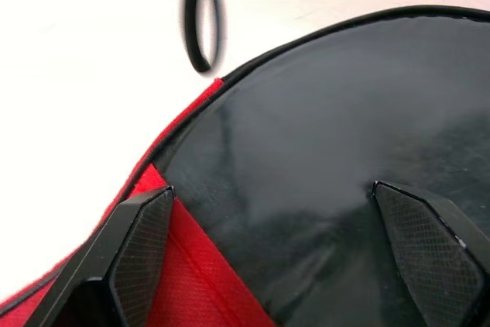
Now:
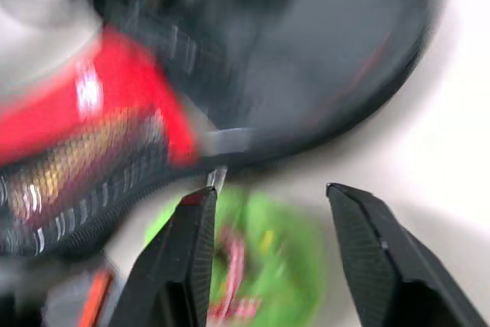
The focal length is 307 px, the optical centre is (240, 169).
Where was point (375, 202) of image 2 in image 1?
on the gripper
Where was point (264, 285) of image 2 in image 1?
out of view
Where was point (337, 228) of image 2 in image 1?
on the gripper
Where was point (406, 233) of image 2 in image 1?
on the gripper
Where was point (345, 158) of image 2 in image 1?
out of view
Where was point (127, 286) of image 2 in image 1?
on the gripper
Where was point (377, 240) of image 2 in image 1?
on the gripper
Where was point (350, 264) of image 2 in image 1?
on the gripper
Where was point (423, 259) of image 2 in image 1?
on the gripper
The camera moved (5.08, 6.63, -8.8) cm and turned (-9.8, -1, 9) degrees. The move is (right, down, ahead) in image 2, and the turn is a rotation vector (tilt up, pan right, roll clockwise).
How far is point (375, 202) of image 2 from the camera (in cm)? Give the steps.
In image 1: it moves with the camera, so can't triangulate
Depth by eye ≈ 8.0 cm
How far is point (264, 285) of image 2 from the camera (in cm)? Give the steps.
In image 1: out of view, so can't triangulate
Depth by eye ≈ 12.5 cm
